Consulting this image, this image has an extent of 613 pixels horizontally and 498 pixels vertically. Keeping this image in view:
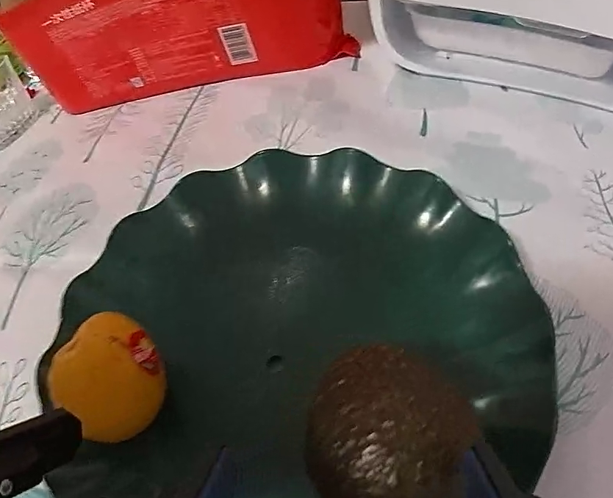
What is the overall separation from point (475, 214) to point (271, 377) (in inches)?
4.78

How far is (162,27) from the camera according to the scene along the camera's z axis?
12.41 inches

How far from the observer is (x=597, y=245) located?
21.0 centimetres

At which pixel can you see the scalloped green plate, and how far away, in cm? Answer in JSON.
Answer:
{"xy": [345, 211], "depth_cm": 23.2}

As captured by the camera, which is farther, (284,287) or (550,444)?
(284,287)

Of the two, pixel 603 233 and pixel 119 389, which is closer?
pixel 119 389

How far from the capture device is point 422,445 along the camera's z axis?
118 millimetres

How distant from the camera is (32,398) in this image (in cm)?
21.8

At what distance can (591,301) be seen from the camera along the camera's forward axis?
192 mm

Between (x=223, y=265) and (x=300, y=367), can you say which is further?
(x=223, y=265)

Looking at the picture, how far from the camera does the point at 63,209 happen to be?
0.311 meters

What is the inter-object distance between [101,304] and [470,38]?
29.9 centimetres

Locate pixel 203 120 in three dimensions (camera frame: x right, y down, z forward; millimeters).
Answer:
(-81, -103, 337)

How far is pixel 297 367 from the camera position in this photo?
19.2 centimetres

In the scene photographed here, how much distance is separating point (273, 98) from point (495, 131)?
16.6 centimetres

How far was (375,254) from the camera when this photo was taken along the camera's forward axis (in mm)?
216

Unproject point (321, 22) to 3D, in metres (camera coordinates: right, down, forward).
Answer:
(0.008, -0.184, 0.330)

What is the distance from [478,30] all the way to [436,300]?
0.212 metres
